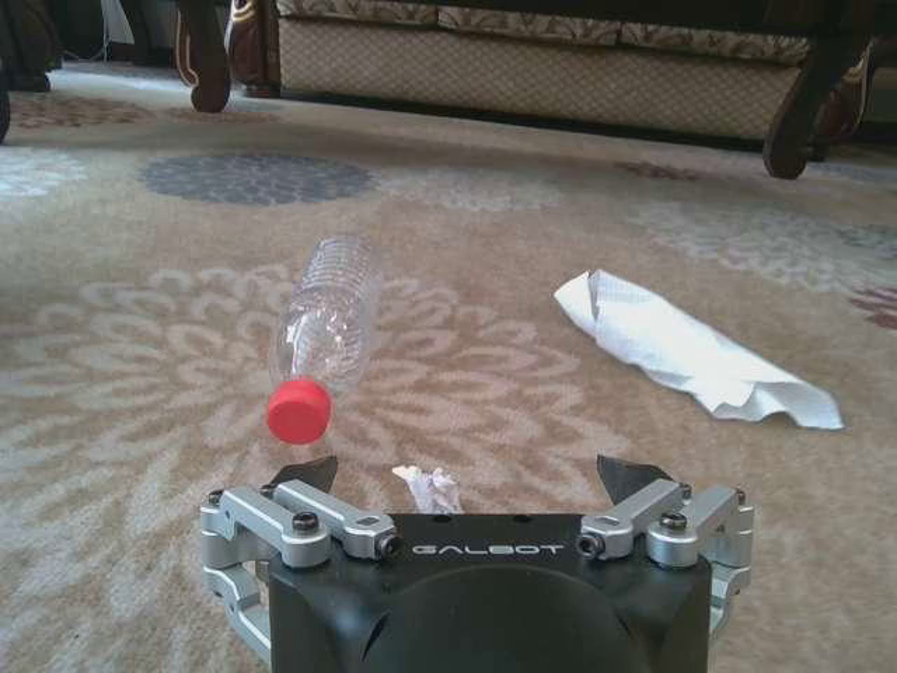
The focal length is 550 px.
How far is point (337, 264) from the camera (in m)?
0.395
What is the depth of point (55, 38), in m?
1.560
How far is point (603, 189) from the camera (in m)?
1.012
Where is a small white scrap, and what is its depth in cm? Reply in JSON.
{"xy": [435, 490], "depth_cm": 27.6}
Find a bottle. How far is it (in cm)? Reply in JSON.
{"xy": [323, 340], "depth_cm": 32.3}
